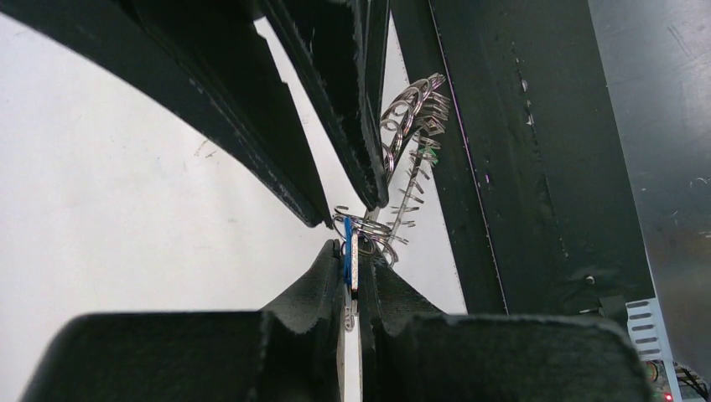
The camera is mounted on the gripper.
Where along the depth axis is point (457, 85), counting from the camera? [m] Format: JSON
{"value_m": 0.347}
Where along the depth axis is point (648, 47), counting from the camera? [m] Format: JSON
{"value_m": 0.310}
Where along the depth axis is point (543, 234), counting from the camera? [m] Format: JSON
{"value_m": 0.340}
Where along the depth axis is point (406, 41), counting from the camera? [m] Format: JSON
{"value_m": 0.353}
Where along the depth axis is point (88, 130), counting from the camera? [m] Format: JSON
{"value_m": 0.441}
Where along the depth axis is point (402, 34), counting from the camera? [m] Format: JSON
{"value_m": 0.353}
